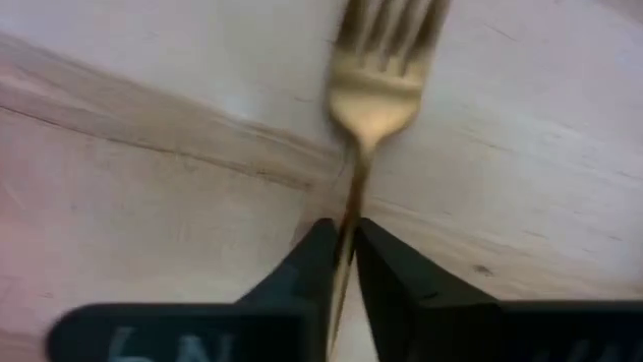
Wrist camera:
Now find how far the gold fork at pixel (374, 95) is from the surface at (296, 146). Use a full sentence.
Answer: The segment joining the surface at (296, 146) and the gold fork at pixel (374, 95) has a length of 27 millimeters.
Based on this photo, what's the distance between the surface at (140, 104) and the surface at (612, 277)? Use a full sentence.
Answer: The straight-line distance between the surface at (140, 104) and the surface at (612, 277) is 173 millimeters.
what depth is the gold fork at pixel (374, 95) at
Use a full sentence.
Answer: The distance between the camera and the gold fork at pixel (374, 95) comes out to 93 millimeters.
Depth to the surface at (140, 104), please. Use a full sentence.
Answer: From the viewpoint of this photo, the surface at (140, 104) is 91 millimeters away.
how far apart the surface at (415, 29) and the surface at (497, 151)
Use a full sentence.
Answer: A string stretched from the surface at (415, 29) to the surface at (497, 151) would measure 45 millimeters.
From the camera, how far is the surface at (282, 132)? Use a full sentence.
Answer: The depth of the surface at (282, 132) is 97 millimeters.
